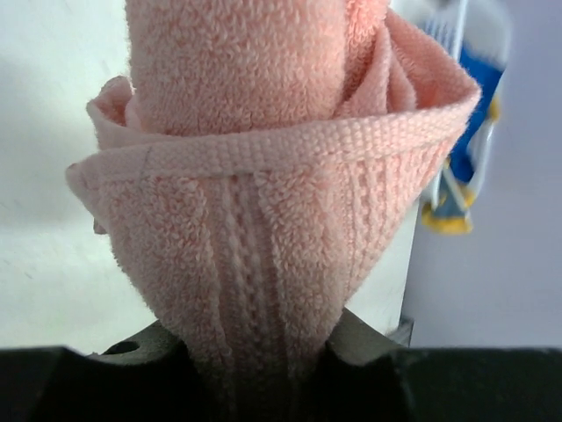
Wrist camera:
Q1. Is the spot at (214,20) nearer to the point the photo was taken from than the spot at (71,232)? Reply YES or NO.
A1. YES

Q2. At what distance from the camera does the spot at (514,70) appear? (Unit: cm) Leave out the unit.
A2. 66.1

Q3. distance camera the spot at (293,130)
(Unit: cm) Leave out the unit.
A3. 6.1

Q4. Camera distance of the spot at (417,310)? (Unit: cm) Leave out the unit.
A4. 86.6

